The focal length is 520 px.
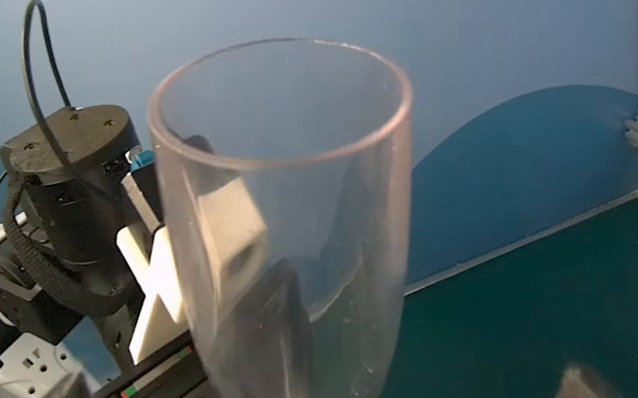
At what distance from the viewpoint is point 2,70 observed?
0.60 metres

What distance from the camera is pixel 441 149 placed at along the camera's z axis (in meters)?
0.79

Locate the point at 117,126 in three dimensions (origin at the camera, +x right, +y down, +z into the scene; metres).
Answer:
(-0.104, -0.036, 0.264)

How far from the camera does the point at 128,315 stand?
0.950ft

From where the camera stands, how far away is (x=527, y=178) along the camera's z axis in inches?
33.62

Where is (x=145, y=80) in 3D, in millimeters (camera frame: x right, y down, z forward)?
(-222, -145, 645)

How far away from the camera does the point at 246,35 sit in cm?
64.4

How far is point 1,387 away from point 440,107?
0.60 meters

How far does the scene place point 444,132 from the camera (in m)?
0.78

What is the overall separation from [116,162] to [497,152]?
2.232 ft

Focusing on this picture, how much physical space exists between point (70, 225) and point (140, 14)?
0.42 metres

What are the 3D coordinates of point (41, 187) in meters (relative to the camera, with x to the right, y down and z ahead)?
(-0.137, -0.007, 0.256)

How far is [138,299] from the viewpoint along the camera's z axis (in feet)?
0.95

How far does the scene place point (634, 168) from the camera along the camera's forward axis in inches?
35.14

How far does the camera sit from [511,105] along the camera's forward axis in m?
0.78

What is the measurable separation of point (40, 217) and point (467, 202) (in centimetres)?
69.4
